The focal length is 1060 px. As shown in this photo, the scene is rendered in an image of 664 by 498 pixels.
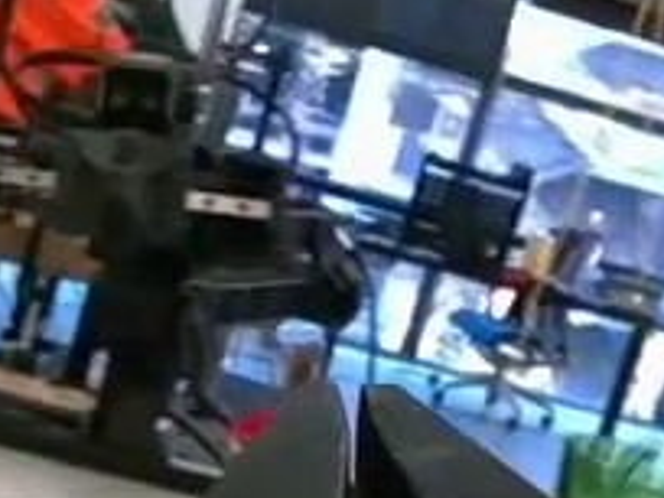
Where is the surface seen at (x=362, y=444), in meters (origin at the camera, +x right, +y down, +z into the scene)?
(0.003, 0.017, 0.094)

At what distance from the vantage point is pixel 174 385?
75.0 centimetres

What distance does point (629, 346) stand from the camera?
16.627 ft

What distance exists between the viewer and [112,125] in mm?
622

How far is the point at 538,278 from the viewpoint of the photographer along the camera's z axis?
484.7cm

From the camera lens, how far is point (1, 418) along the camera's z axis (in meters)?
0.74

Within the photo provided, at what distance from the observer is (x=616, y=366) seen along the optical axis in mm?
5106

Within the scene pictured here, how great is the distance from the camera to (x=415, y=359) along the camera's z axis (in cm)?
487.5

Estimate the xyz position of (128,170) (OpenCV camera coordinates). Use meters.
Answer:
(-0.114, -0.043, 0.583)

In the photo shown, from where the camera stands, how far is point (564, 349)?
4.99m

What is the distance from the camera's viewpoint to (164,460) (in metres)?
0.76

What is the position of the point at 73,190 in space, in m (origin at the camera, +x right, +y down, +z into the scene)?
(-0.144, -0.032, 0.578)

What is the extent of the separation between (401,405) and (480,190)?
15.410ft

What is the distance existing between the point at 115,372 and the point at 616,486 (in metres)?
0.38

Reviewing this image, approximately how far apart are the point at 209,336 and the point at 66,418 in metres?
0.14
